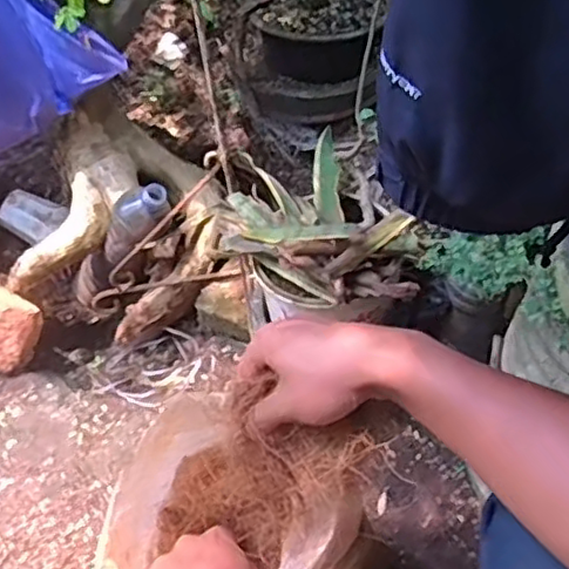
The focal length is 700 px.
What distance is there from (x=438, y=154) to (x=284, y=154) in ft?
3.028

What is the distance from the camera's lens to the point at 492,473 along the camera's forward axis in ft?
1.285

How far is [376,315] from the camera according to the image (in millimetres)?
826

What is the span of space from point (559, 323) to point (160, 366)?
667 millimetres

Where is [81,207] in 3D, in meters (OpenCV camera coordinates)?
(-0.287, -0.111, 1.036)

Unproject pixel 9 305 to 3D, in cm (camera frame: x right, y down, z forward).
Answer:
(-37.7, 2.9, 101.3)

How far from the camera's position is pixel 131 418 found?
3.183 ft

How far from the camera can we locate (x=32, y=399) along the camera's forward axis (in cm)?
100.9

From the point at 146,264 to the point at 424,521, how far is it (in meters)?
0.528

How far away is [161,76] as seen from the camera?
4.828 feet

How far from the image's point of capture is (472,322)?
82.6cm

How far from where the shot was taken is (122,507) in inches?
21.25

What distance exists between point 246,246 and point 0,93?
416mm

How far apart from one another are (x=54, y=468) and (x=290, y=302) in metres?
0.395

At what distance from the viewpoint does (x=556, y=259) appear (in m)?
0.598

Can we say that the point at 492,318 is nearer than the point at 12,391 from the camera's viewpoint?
Yes

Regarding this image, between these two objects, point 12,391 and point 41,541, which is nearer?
point 41,541

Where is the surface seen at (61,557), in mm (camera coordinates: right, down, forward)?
(-259, 322, 855)

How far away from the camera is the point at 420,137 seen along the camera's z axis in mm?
284

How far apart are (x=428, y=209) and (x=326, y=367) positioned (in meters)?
0.151

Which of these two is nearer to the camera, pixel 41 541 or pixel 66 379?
pixel 41 541
